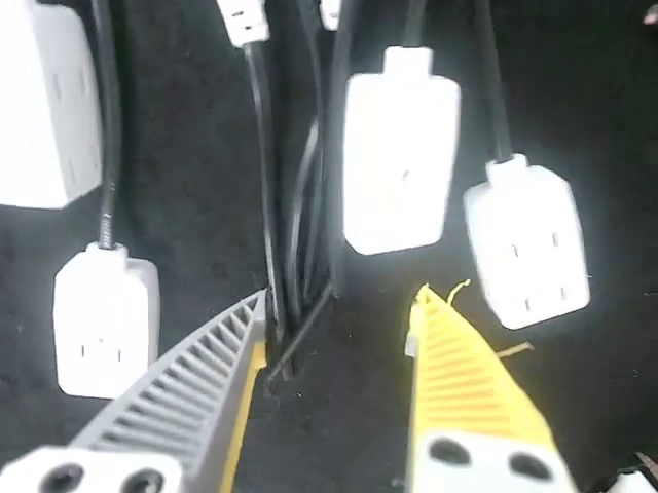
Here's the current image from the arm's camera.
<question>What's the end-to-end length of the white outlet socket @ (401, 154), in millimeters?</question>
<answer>56 mm.</answer>
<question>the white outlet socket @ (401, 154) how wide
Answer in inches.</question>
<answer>Roughly 1.2 in.</answer>
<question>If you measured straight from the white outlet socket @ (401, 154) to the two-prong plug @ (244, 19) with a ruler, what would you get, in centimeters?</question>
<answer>Roughly 5.5 cm.</answer>
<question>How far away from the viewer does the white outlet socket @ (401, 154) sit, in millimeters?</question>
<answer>127 mm.</answer>
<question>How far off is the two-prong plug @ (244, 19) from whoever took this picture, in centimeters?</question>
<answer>Roughly 12.5 cm.</answer>
